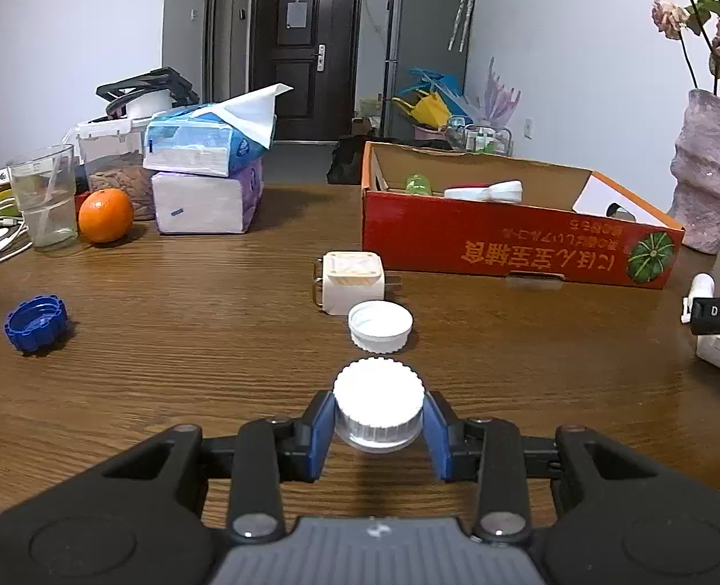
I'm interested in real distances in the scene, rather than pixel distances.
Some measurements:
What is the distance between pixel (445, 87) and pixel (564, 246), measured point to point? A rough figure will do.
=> 229cm
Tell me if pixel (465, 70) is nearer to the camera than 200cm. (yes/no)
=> No
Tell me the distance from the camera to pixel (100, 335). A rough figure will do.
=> 27cm
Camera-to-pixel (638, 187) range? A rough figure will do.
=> 98cm
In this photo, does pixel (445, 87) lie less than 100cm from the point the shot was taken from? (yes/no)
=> No
